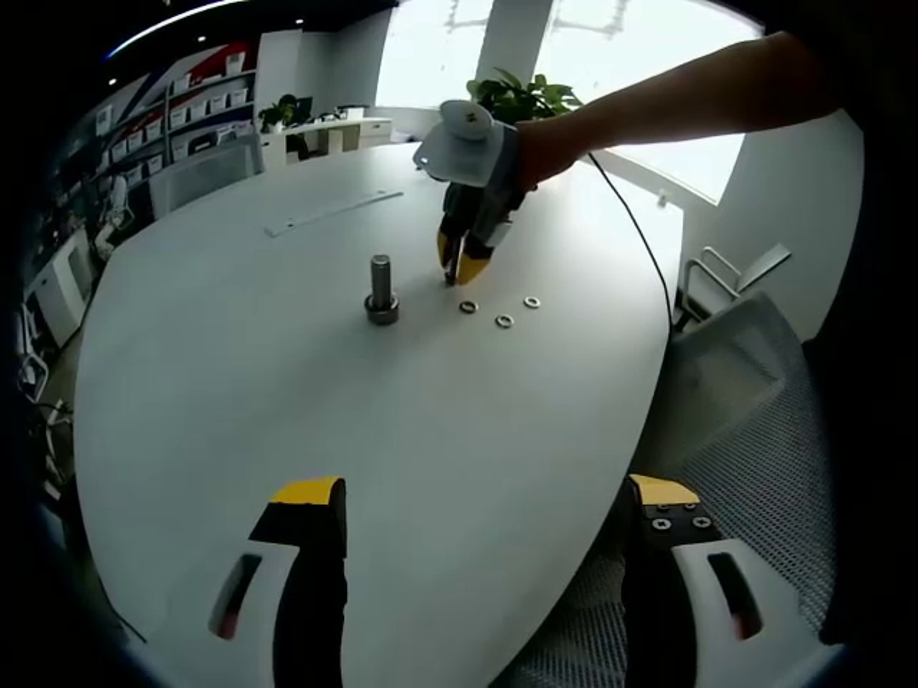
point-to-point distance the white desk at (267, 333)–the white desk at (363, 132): 340cm.
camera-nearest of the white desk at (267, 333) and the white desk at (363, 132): The white desk at (267, 333).
